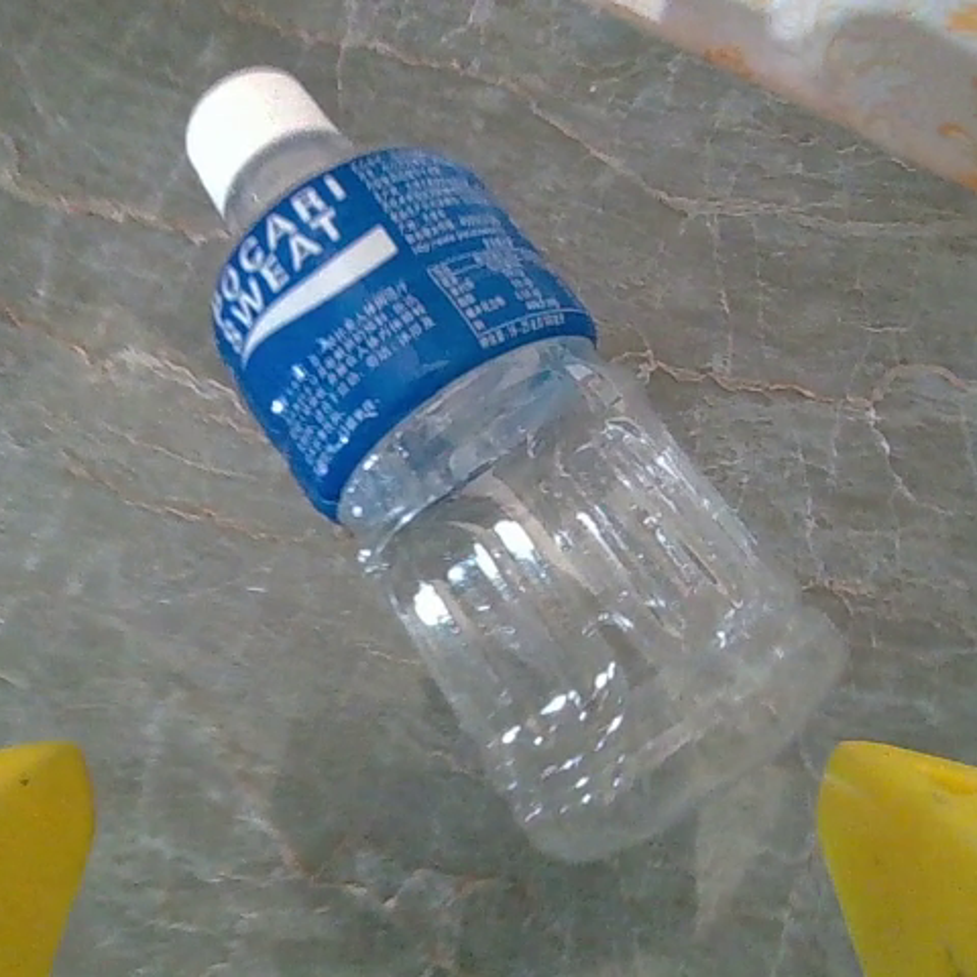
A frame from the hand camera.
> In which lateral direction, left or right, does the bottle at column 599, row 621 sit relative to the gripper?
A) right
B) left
A)
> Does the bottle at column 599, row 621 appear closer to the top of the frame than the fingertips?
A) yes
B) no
A)
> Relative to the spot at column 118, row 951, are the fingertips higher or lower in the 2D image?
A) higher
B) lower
A)
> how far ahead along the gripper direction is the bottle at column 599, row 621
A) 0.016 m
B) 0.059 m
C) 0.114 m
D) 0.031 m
D)
